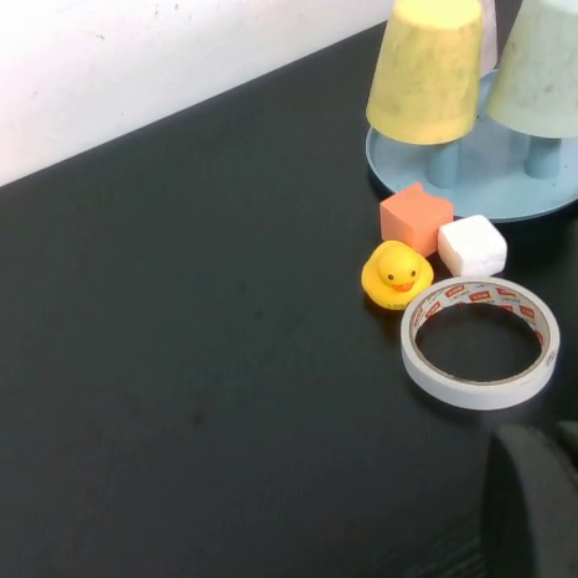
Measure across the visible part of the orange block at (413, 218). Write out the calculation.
Real span ≈ 4.3 cm
Opposite edges: (383, 202), (437, 231)
Span in pixels = √((437 − 383)² + (231 − 202)²) = 61 px
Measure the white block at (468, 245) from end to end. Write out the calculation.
Real span ≈ 4.4 cm
Opposite edges: (438, 247), (506, 243)
Span in pixels = √((506 − 438)² + (247 − 243)²) = 68 px
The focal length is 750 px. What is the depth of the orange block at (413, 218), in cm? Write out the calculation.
Depth = focal length × real span / span in pixels = 750 × 4.3 / 61 = 52.9 cm
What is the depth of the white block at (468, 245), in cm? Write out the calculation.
Depth = focal length × real span / span in pixels = 750 × 4.4 / 68 = 48.5 cm
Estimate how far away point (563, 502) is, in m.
0.09
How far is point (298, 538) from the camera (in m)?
0.41
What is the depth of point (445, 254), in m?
0.52
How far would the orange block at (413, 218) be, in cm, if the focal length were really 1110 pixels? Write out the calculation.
Depth = focal length × real span / span in pixels = 1110 × 4.3 / 61 = 78.2 cm
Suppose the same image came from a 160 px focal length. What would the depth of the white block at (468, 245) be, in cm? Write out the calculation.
Depth = focal length × real span / span in pixels = 160 × 4.4 / 68 = 10.4 cm
